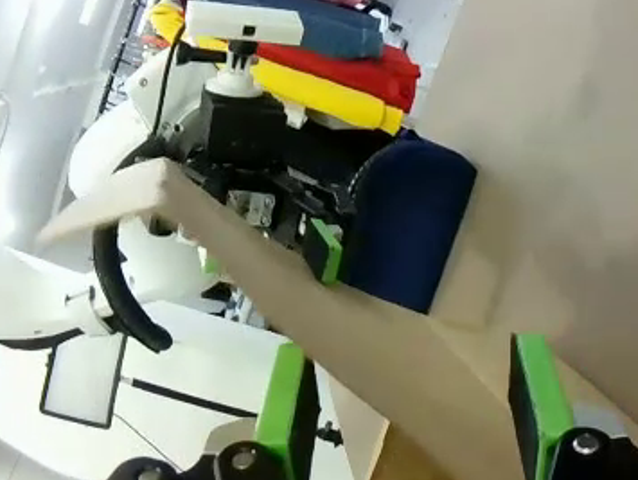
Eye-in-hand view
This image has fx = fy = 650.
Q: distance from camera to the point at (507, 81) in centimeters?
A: 58.4
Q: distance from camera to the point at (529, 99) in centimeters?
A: 53.2
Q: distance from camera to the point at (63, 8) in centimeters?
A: 430.5
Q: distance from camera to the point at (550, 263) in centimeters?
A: 43.3
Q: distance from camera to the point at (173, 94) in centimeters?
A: 44.3
